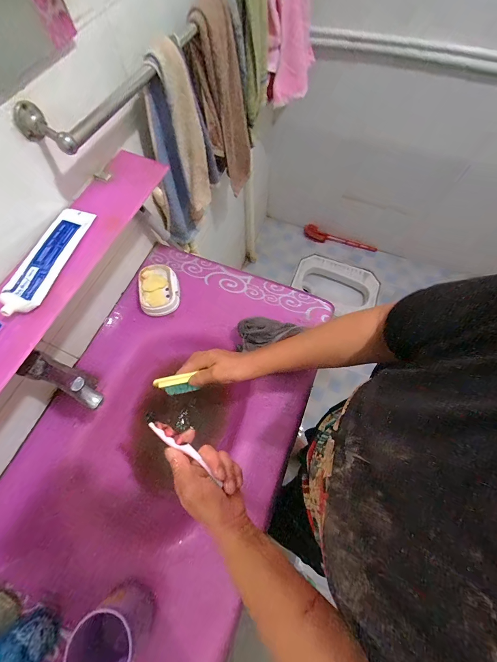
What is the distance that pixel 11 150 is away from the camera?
355 mm

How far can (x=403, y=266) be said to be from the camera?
165.0cm

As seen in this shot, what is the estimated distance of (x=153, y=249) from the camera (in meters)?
0.716

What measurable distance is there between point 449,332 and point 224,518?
354 millimetres

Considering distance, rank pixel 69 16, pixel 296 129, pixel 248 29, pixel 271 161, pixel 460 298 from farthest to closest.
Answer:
pixel 271 161, pixel 296 129, pixel 248 29, pixel 69 16, pixel 460 298

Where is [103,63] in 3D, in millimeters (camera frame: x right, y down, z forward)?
(-230, -425, 429)

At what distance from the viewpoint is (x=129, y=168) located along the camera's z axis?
1.592 ft

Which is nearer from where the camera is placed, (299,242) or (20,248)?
(20,248)

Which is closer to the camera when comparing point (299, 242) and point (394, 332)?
point (394, 332)

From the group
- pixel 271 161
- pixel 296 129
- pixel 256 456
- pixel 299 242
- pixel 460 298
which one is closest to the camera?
pixel 460 298

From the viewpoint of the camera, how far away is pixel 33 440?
54.6cm

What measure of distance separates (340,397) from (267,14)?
1356 millimetres

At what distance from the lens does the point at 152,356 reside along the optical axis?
66.7 cm

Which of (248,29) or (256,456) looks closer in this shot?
(256,456)

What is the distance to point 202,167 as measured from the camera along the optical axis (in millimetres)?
612

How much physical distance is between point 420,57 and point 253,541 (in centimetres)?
142.6

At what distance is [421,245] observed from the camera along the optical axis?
1.602 metres

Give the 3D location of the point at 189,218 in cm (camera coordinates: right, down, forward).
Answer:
(-15.6, -29.9, 71.6)

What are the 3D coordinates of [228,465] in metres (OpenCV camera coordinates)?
(-0.027, 0.174, 0.350)

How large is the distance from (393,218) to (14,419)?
1.819 metres

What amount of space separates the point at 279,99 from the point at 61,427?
1.211m

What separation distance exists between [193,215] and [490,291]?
2.115ft

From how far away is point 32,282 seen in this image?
0.379 meters
